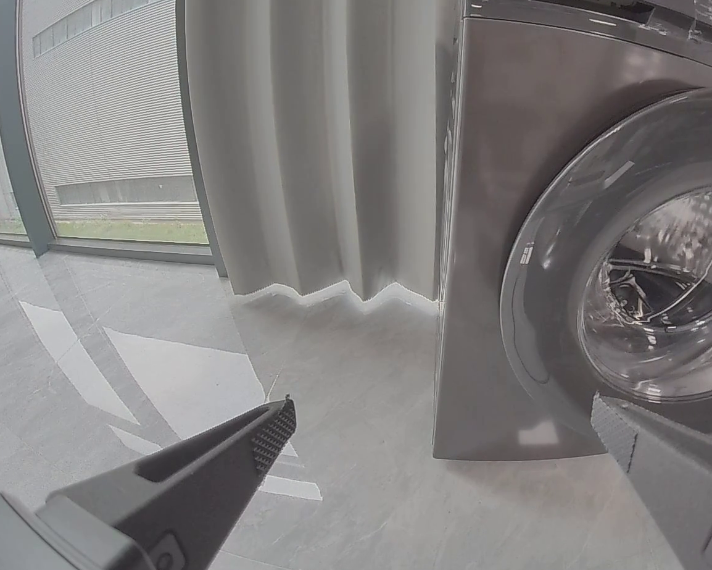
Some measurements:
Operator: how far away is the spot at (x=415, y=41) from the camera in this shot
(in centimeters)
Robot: 61.2 cm
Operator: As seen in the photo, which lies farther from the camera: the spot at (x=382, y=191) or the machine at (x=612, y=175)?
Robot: the spot at (x=382, y=191)
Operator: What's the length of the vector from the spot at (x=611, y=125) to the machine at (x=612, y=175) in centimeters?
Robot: 5.2 cm
